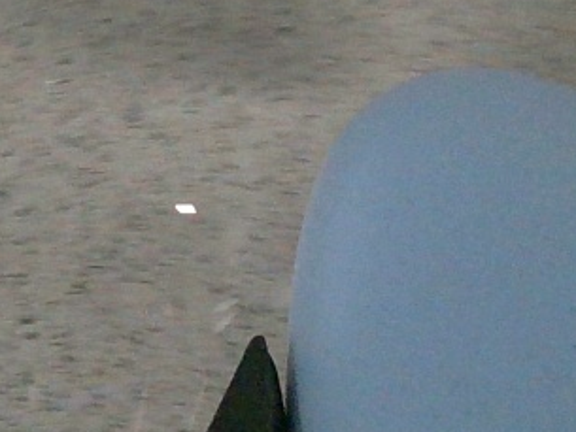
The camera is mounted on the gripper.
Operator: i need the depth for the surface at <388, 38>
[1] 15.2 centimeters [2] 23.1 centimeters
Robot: [2]
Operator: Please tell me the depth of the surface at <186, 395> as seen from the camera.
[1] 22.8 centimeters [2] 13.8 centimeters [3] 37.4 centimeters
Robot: [1]
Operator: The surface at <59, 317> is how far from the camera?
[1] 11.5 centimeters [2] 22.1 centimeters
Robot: [2]
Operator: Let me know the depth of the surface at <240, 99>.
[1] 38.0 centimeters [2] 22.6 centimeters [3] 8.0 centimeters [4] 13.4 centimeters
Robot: [2]
